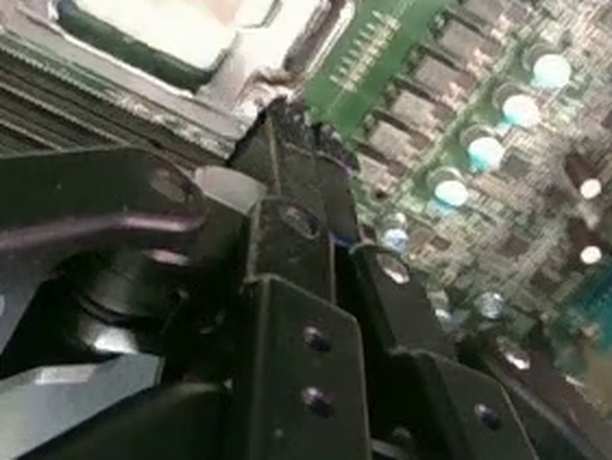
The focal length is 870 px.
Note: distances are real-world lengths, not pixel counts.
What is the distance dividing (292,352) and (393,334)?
2.3cm

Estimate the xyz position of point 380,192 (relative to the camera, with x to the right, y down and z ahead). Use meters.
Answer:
(0.020, -0.010, 0.241)

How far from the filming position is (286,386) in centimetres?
8.2

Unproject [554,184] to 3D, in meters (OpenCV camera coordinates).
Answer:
(0.067, -0.013, 0.242)

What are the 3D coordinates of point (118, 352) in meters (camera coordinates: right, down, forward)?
(-0.024, 0.015, 0.107)

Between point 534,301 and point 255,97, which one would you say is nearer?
point 255,97

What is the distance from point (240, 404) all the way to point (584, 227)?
0.611 feet

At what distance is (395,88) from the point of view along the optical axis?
8.77 inches

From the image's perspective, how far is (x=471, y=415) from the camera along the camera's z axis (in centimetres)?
9.4

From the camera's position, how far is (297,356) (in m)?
0.088

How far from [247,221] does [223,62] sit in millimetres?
100

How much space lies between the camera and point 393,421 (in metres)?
0.101

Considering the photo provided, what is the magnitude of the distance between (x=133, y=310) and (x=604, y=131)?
0.165m

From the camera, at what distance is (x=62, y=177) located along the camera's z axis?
98 millimetres

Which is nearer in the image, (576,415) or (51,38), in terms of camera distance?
(576,415)

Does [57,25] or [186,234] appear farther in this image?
[57,25]

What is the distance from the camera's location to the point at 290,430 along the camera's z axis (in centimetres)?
7.7

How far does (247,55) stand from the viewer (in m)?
0.209

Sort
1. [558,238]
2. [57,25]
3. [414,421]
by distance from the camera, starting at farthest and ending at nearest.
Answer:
1. [558,238]
2. [57,25]
3. [414,421]

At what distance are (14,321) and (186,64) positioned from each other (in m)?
0.129

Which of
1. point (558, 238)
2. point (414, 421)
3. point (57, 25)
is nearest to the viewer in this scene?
point (414, 421)

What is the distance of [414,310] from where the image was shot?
118mm

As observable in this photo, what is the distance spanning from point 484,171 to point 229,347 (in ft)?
0.517
